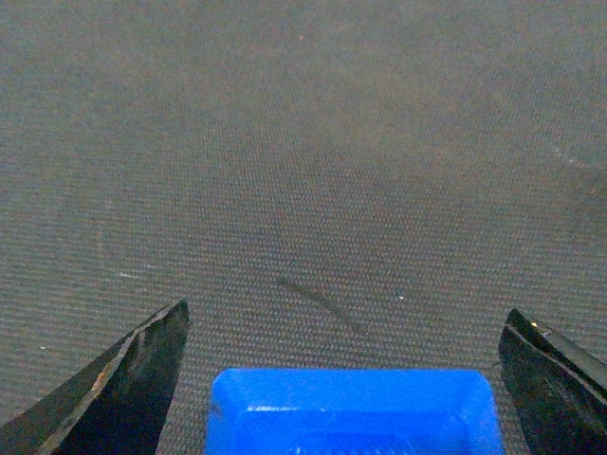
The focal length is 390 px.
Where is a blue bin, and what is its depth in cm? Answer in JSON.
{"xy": [264, 411], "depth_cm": 7.4}
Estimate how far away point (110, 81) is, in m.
0.20
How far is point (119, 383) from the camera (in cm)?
7.2
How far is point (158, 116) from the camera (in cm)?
18.6
